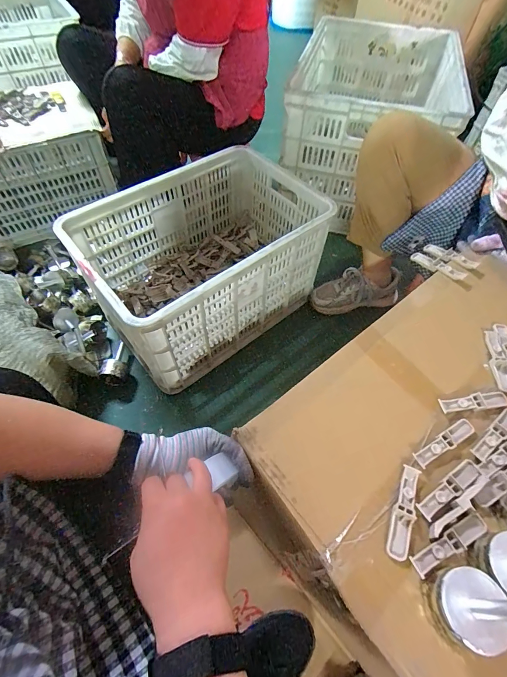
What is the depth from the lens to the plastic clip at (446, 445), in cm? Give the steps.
Opposite edges: (417, 464), (470, 423)
True size across the view: about 8.5 cm
Size in pixels = sqrt((470 - 417)^2 + (464 - 423)^2) = 67 px
Focal length: about 330 px
Distance from the camera = focal length * true size / size in pixels = 330 * 8.5 / 67 = 41.9 cm
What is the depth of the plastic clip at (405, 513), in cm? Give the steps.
Opposite edges: (414, 467), (393, 560)
True size across the view: about 10.7 cm
Size in pixels = sqrt((414 - 393)^2 + (560 - 467)^2) = 95 px
Distance from the camera = focal length * true size / size in pixels = 330 * 10.7 / 95 = 37.2 cm
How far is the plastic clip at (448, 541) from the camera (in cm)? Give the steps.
Opposite edges: (415, 571), (483, 520)
True size across the view: about 9.1 cm
Size in pixels = sqrt((483 - 415)^2 + (571 - 520)^2) = 85 px
Distance from the camera = focal length * true size / size in pixels = 330 * 9.1 / 85 = 35.3 cm
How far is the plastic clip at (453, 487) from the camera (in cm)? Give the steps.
Opposite edges: (422, 515), (475, 464)
True size across the view: about 8.6 cm
Size in pixels = sqrt((475 - 422)^2 + (515 - 464)^2) = 74 px
Distance from the camera = focal length * true size / size in pixels = 330 * 8.6 / 74 = 38.4 cm
